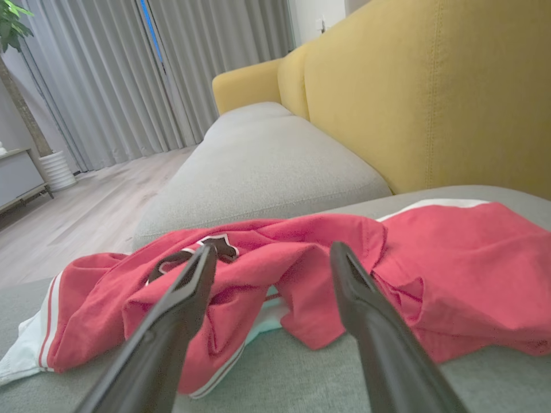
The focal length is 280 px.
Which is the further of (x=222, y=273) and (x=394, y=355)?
(x=222, y=273)

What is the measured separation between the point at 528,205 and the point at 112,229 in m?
1.718

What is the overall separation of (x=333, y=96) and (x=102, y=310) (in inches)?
36.53

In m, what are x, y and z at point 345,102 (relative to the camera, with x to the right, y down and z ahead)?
(0.201, -0.296, 0.841)

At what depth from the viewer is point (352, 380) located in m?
0.174

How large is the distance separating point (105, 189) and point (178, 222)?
226.6 cm

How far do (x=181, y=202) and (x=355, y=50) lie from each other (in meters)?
0.546

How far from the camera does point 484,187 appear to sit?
0.417m

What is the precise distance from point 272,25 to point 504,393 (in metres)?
3.599

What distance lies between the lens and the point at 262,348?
208 millimetres

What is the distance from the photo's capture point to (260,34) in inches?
123.96

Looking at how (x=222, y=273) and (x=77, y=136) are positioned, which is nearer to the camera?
(x=222, y=273)

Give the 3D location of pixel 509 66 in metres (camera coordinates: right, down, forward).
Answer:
(0.351, -0.210, 0.435)

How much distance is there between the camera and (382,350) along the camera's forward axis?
0.228 feet

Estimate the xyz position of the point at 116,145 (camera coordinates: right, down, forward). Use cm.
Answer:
(-192.0, -73.8, 343.4)

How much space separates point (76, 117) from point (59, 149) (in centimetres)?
40.9

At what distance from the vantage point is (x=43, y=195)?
2.783 metres

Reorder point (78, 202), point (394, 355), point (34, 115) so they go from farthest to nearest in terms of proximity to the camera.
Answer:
point (34, 115)
point (78, 202)
point (394, 355)

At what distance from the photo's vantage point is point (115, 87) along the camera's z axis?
320.2 cm

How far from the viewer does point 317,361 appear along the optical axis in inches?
7.48

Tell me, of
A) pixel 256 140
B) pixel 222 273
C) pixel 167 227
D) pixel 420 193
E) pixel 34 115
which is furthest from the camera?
pixel 34 115

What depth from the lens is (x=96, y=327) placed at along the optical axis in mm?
202

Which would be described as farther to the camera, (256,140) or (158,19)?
(158,19)
